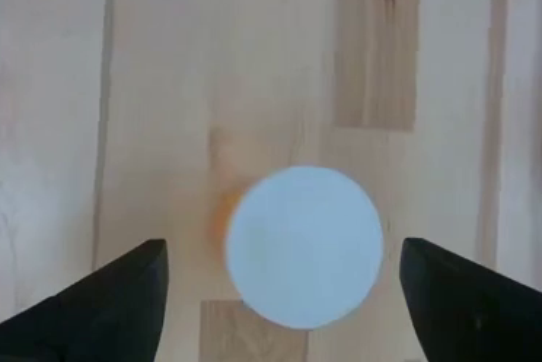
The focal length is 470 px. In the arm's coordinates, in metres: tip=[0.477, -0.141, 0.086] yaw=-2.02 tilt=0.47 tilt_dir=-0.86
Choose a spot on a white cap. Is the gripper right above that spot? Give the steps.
White cap: pixel (303, 244)
Spot straight below the gripper: (270, 253)
Offset right in the image ≈ 0.009 m
Offset up in the image ≈ 0.002 m
Image right, in the arm's axes = (cos(yaw), sin(yaw)) = (cos(-2.02), sin(-2.02)) = (-0.434, -0.901)
Image up, in the arm's axes = (-sin(yaw), cos(yaw)) = (0.901, -0.434)
Move = offset right · image right + offset up · image up = 0.009 · (-0.434, -0.901) + 0.002 · (0.901, -0.434) = (-0.002, -0.009) m
New position = tip + move = (0.477, -0.141) + (-0.002, -0.009) = (0.475, -0.150) m
Distance to move = √((-0.002)² + (-0.009)²) = 0.009 m
Lined up (within 0.02 m)? 0.009 < 0.02, so yes
